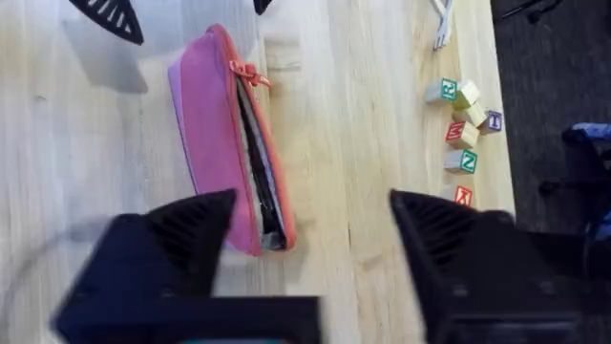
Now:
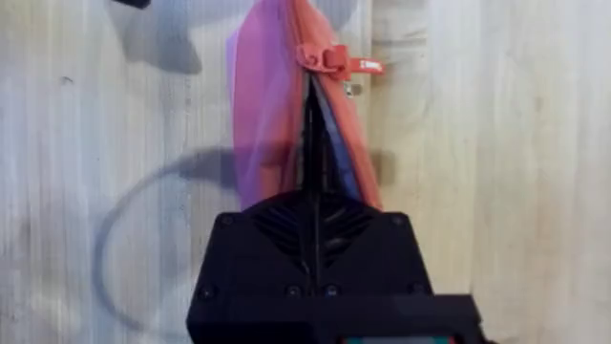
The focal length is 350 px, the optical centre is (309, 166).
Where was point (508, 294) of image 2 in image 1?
[372, 227]
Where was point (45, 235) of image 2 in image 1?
[26, 222]
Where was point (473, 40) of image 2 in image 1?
[329, 67]
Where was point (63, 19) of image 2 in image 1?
[35, 54]
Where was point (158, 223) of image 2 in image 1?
[123, 203]
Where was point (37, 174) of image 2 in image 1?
[17, 173]
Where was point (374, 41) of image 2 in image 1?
[268, 68]
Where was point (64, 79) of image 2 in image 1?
[38, 98]
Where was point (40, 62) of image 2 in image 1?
[16, 86]
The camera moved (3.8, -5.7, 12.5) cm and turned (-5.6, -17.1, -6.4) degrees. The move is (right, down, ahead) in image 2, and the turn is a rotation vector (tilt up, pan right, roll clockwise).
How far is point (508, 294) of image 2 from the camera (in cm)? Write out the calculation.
In image 1: (372, 227)
Lens distortion: small
Corrected for the turn = (372, 227) rotated by (5.6, 17.1, 6.4) degrees = (481, 210)
Disparity in y = 210 - 294 = -84 px
Pixels from centre = 210 - 166 = 44 px
Depth = (focal length · move down - pixels from centre · move ahead) / disparity = (350 · (-5.7) - 44 · 12.5) / (-84) = (-1995 - 550) / (-84) = -2545 / (-84) = 30.3 cm
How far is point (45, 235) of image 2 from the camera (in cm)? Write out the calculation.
In image 1: (26, 222)
Lens distortion: small
Corrected for the turn = (26, 222) rotated by (5.6, 17.1, 6.4) degrees = (168, 160)
Disparity in x = 168 - 45 = 123 px
Pixels from centre = 168 - 309 = -141 px
Depth = (focal length · move right - pixels from centre · move ahead) / disparity = (350 · 3.8 - (-141) · 12.5) / 123 = (1330 - (-1762.5)) / 123 = 3092.5 / 123 = 25.1 cm
